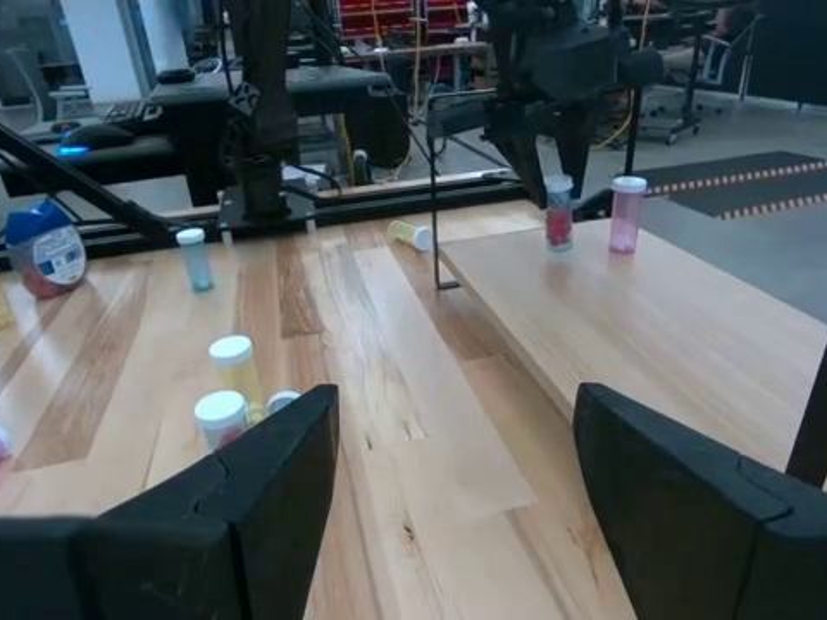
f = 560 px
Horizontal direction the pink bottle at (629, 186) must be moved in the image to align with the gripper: left.
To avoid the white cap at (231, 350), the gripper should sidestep right.
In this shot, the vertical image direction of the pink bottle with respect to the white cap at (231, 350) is up.
